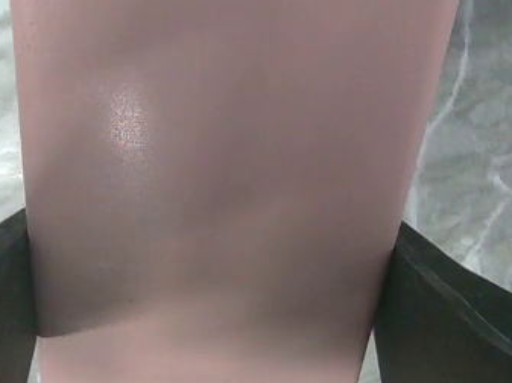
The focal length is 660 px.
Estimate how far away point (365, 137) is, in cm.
10.5
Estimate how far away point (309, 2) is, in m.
0.095
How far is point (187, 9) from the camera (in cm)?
9.7
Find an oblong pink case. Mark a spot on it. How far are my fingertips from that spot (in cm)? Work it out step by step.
Where the fingertips would meet: at (206, 221), depth ≈ 14.9 cm
Oblong pink case: at (230, 50), depth ≈ 10.0 cm
Ahead = object depth - fingertip depth = 10.0 - 14.9 = -4.9 cm
Right of the fingertips ≈ 0.5 cm
Down from the fingertips ≈ -3.2 cm
Total distance = √(ahead² + right² + down²) = √((-4.9)² + 0.5² + (-3.2)²) = 5.9 cm
